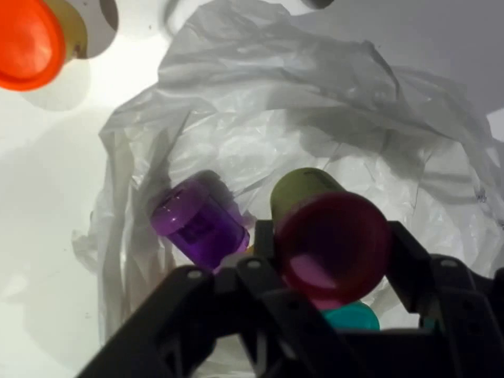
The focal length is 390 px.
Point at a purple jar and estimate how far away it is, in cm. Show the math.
Location: (190, 219)
Opposite edges: (178, 248), (221, 207)
Size in pixels = √((221 - 178)² + (248 - 207)²) = 59 px
Actual size ≈ 4.1 cm
Depth = focal length × actual size / size in pixels = 390 × 4.1 / 59 = 27.1 cm
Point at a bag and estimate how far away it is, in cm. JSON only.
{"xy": [274, 100], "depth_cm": 19.9}
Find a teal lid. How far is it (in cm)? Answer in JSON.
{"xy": [354, 315], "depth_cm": 27.6}
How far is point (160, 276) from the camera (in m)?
0.297
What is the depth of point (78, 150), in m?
0.271
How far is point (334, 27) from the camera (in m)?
0.237
